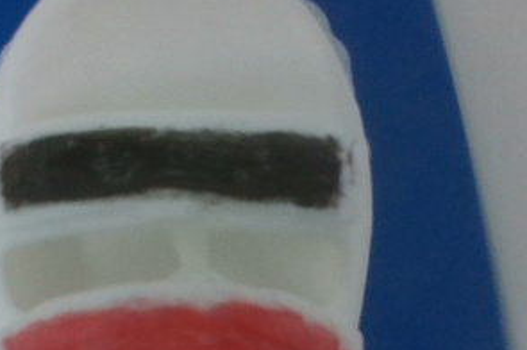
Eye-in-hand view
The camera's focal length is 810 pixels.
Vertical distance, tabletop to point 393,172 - 0.000m.
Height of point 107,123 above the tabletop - 0.068m.
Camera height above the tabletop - 0.159m.
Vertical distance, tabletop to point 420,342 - 0.000m.
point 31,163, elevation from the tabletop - 0.069m.
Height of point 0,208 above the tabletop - 0.069m.
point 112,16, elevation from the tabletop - 0.055m.
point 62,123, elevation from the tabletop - 0.067m.
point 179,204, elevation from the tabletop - 0.073m.
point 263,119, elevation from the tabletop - 0.068m.
